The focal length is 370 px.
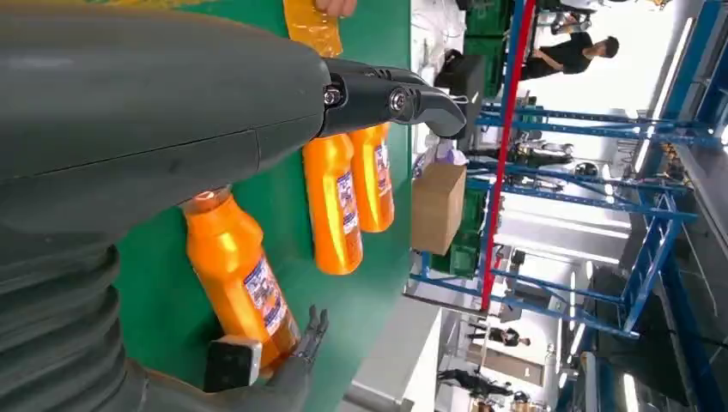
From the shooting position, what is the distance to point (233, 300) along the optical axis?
0.37 meters

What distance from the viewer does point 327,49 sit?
523 mm

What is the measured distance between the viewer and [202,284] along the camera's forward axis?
1.227ft

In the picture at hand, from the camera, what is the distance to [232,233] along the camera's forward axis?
352mm

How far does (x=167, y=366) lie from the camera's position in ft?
1.25

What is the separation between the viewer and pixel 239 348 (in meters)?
0.37

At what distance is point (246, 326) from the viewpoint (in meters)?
0.39
